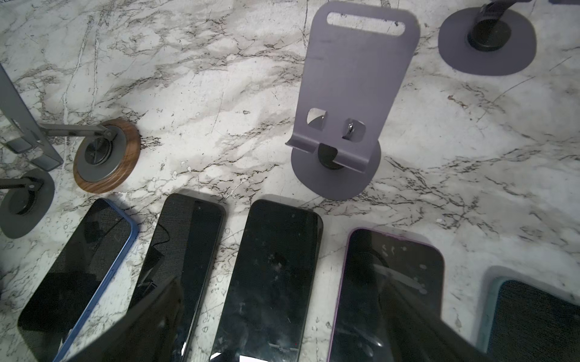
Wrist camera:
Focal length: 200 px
Which lies nearer to the arm's fingertips, the black phone @ 186,238 or the round wood-rimmed phone stand @ 105,160? Use a full sentence.
If you compare the black phone @ 186,238 and the round wood-rimmed phone stand @ 105,160, the one nearest the gripper jaws is the black phone.
